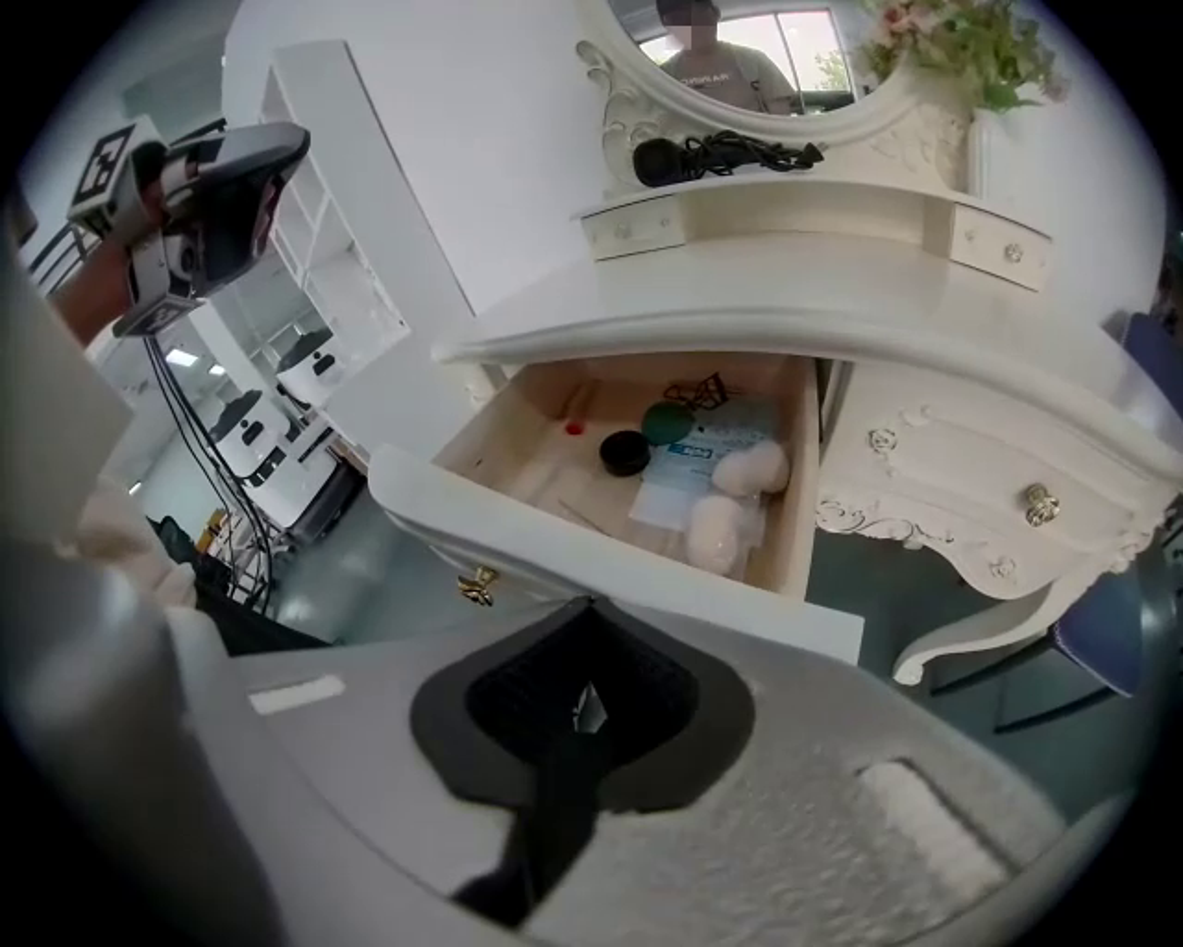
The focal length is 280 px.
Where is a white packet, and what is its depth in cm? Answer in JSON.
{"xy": [699, 463], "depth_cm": 24.7}
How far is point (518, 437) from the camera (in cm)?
33.0
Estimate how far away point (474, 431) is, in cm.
29.0
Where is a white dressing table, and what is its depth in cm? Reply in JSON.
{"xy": [793, 278], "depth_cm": 16.6}
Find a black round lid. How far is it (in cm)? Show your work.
Position in the image: (625, 452)
Edges: (599, 453), (649, 453)
Span in pixels = 649 − 599 = 50 px
Real span ≈ 5.0 cm
Depth = focal length × real span ÷ span in pixels = 280 × 5.0 ÷ 50 = 28.0 cm
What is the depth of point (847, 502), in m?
0.207
